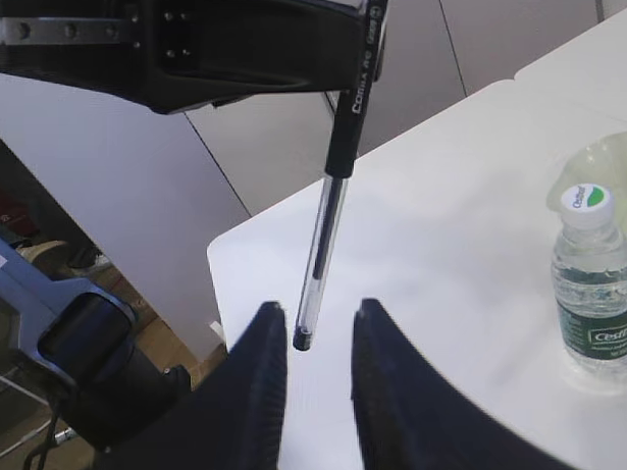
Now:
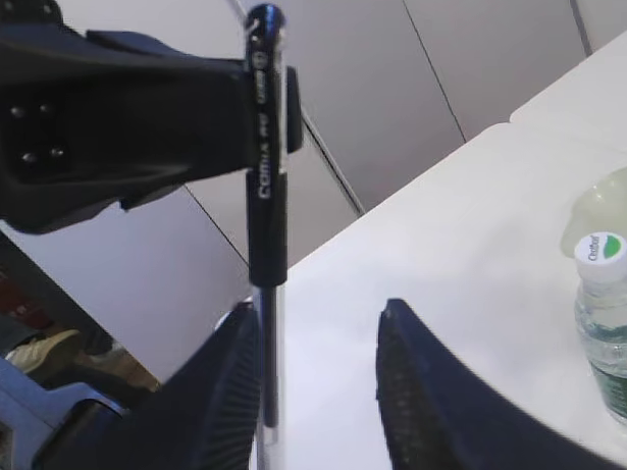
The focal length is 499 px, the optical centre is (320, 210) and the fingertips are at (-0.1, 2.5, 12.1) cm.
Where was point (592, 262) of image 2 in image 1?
[576, 209]
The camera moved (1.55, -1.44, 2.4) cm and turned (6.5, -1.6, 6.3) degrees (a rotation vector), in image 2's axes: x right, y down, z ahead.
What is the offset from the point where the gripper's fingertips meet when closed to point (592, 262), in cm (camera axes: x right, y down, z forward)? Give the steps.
In image 1: (576, 209)
Lens distortion: small
Corrected for the turn = (576, 209) rotated by (-6.5, 1.6, -6.3) degrees = (596, 237)
Parallax in y = 237 - 262 = -25 px
Pixels from centre = 237 - 210 = 27 px
Depth = (focal length * move down - pixels from centre * move ahead) / parallax = (499 * (-1.44) - 27 * 2.4) / (-25) = (-718.56 - 64.8) / (-25) = -783.36 / (-25) = 31.3 cm
Right of the camera = (x - centre x) * depth / focal length = (592 - 320) * 31.3 / 499 = 17.1 cm
Down from the camera = (y - centre y) * depth / focal length = (262 - 210) * 31.3 / 499 = 3.3 cm
From the fingertips = (right, down, depth) - fingertips = (17.1, 3.3, 31.3) - (-0.1, 2.5, 12.1) = (17.2, 0.8, 19.2) cm
Would the fingertips close on that exact spot? no
